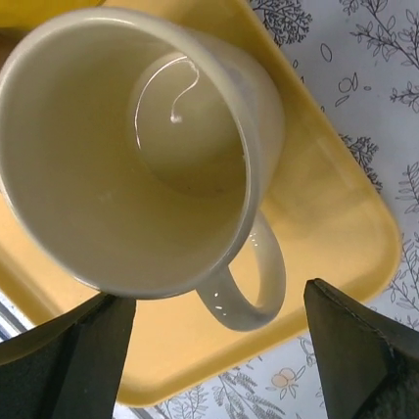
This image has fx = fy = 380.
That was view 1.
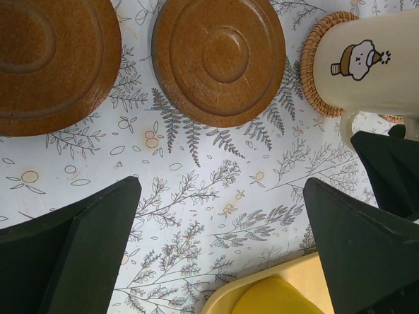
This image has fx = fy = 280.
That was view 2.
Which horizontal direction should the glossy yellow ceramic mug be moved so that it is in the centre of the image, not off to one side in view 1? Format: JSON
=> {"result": "right"}
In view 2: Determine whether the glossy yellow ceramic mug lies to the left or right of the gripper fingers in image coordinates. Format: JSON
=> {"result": "right"}
